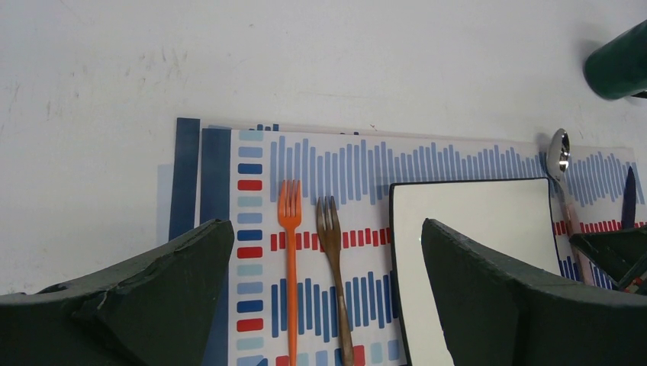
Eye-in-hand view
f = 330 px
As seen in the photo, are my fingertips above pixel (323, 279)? Yep.
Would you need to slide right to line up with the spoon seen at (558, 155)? Yep.
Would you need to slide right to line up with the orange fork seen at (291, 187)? Nope.
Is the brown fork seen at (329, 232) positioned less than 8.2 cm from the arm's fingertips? Nope.
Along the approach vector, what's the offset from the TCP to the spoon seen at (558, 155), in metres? 0.223 m.
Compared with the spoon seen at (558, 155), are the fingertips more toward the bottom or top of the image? Bottom.
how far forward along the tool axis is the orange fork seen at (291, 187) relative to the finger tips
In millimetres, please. 132 mm.
